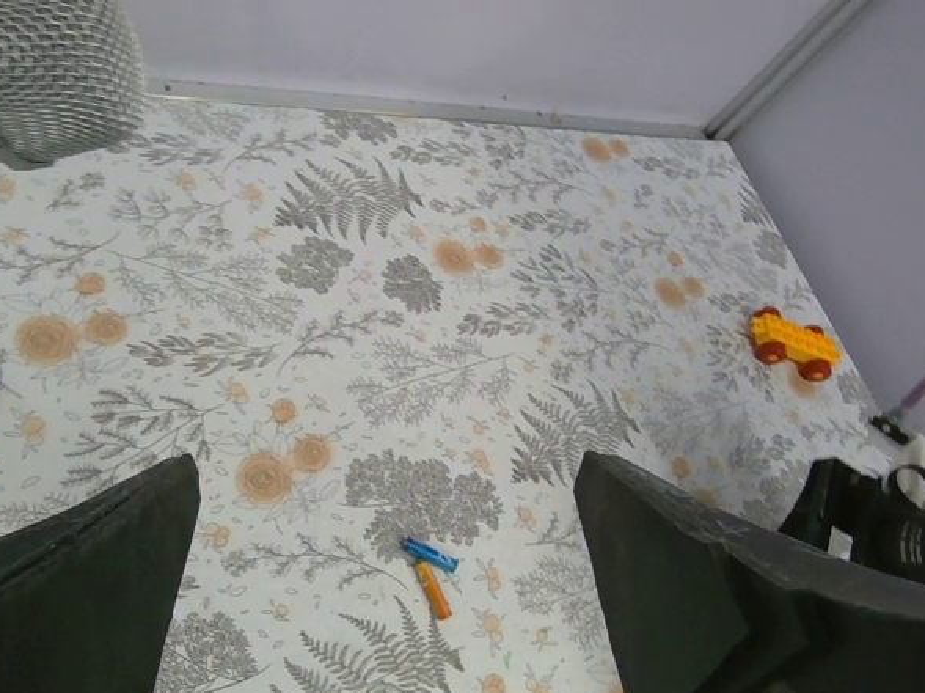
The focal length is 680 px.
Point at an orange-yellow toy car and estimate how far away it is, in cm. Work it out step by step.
Location: (790, 341)
Opposite edges: (750, 327), (836, 363)
Apparent size = sqrt((836 - 750)^2 + (363 - 327)^2) = 93 px
True size ≈ 10.4 cm
Depth = focal length * true size / apparent size = 680 * 10.4 / 93 = 76.0 cm
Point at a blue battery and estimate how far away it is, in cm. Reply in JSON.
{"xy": [416, 549], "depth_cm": 49.7}
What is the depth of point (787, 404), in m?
0.730
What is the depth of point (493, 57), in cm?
71.3
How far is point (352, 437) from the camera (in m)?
0.526
